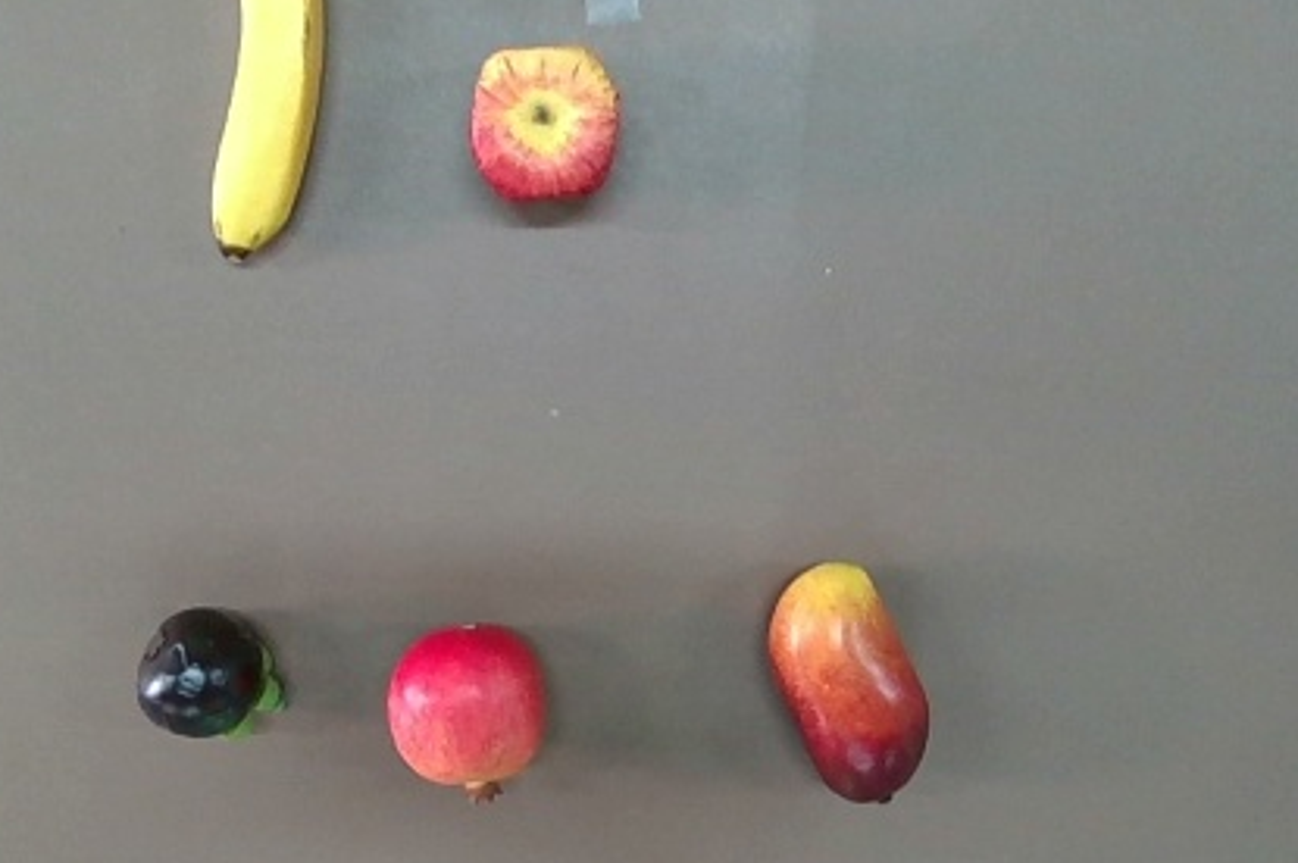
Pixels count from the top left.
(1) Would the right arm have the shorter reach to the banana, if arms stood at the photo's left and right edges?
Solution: no
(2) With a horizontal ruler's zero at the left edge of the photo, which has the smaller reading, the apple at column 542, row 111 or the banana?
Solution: the banana
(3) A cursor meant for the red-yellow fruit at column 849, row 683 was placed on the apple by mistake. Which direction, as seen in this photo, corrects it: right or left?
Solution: right
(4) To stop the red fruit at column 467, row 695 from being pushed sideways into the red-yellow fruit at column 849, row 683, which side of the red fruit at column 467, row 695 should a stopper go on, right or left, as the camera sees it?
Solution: right
